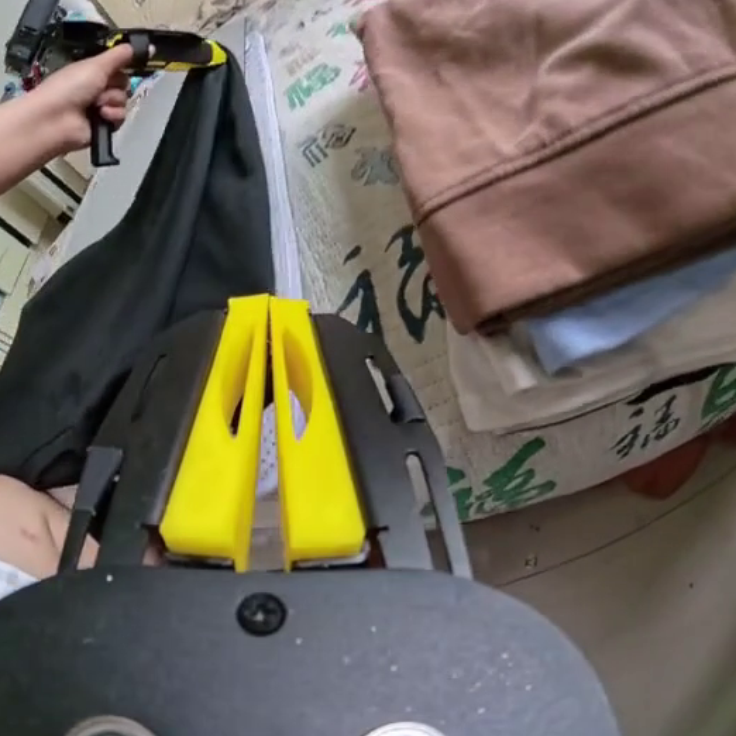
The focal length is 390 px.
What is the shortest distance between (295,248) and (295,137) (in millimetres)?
246

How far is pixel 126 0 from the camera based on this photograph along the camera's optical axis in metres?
1.350

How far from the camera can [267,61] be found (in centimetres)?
75.1

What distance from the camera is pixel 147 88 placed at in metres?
1.319

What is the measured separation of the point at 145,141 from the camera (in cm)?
85.1

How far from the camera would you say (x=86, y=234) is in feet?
2.232

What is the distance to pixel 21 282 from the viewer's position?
2.086m

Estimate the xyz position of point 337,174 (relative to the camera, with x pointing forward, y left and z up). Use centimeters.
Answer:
(43.6, 2.8, 23.3)

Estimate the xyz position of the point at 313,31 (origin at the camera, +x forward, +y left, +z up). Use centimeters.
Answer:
(72.0, 8.0, 80.5)

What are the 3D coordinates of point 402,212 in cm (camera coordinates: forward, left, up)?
(37.0, -3.9, 15.1)

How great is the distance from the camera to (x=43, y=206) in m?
2.303

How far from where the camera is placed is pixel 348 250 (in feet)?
1.235

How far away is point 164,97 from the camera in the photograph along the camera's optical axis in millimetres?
1032
